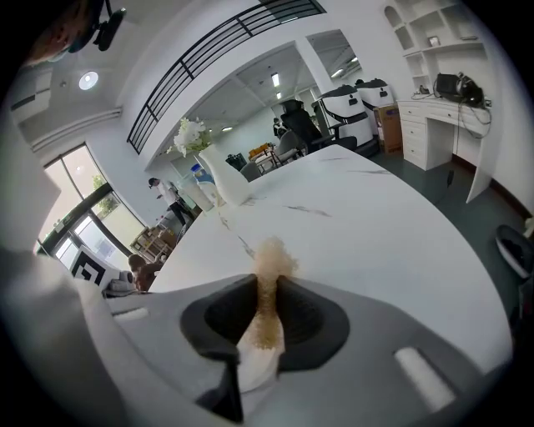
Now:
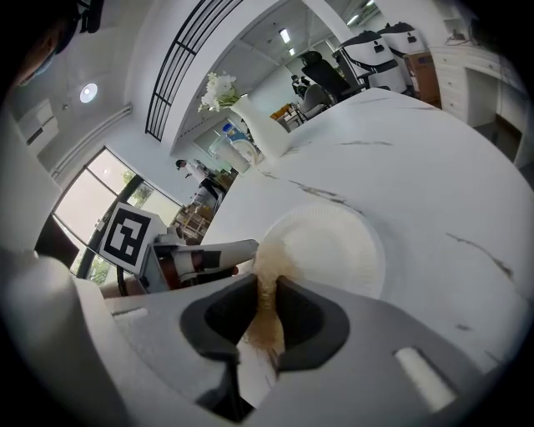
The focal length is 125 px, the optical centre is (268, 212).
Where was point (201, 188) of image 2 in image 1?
[169, 211]
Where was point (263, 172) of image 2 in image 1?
[221, 217]
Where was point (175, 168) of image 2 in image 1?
[147, 186]
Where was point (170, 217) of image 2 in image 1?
[131, 237]
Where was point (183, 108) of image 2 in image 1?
[168, 128]
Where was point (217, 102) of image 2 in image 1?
[184, 148]
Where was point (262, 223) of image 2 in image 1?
[207, 276]
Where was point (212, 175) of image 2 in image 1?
[182, 200]
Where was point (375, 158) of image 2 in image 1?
[312, 228]
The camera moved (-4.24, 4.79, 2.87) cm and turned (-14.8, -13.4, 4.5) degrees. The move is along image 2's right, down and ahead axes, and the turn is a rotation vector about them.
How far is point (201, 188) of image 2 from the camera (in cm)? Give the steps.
Match in image 1: (169, 211)
Lens distortion: too large to triangulate
Depth by eye ~ 362.1 cm
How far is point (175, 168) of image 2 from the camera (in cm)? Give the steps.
Match in image 1: (147, 186)
Lens distortion: too large to triangulate
Depth by eye ~ 351.9 cm
